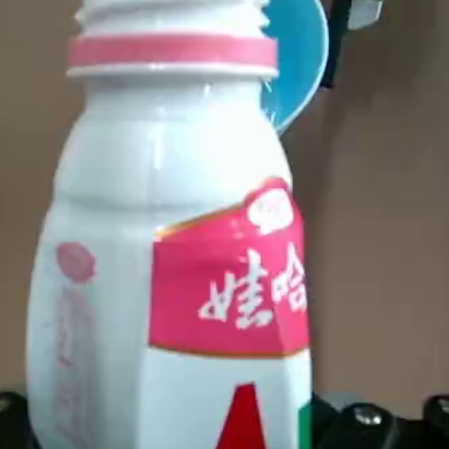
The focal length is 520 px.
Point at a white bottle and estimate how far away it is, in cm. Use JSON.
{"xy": [170, 361], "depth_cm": 8.3}
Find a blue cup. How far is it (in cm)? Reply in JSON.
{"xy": [297, 27], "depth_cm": 17.8}
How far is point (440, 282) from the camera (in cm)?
24.1
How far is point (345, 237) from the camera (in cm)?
24.7
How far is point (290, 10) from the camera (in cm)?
17.9
